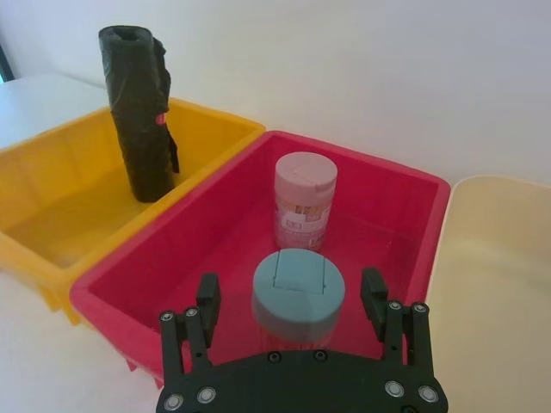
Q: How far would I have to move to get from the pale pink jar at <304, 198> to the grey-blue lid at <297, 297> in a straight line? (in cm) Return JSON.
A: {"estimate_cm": 10.5}
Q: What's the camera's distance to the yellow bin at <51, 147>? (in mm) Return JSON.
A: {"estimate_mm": 307}
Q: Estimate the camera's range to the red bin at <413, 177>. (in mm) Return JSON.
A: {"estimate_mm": 300}
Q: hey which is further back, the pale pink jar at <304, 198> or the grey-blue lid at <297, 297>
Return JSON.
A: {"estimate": "pale pink jar"}
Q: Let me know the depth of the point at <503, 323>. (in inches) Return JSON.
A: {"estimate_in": 10.5}
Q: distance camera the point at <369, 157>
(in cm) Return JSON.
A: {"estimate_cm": 32.1}
